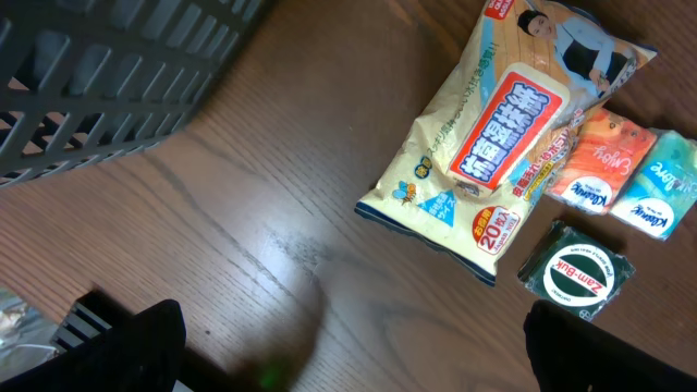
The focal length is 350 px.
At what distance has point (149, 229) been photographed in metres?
0.344

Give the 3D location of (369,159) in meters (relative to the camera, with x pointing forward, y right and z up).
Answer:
(0.313, 0.016, 0.033)

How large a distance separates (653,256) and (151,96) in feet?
1.355

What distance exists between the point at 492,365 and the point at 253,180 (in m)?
0.287

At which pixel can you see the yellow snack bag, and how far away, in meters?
[501,142], 0.264 meters

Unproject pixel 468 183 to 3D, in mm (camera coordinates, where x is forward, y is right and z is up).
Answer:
(280, 93, 11)

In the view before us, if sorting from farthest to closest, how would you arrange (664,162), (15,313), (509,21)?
(15,313)
(664,162)
(509,21)

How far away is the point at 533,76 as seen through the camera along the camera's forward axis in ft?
0.795

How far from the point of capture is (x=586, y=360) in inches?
2.66

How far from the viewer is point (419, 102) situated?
301mm

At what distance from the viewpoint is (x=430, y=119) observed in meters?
0.272

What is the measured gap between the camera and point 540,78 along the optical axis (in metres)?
0.241

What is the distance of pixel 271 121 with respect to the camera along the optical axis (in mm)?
314

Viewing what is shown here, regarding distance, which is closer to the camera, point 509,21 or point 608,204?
point 509,21

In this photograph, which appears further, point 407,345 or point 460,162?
point 407,345

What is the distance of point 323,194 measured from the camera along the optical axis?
0.322 m

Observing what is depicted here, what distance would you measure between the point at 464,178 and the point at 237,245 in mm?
215

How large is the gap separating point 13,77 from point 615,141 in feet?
1.158
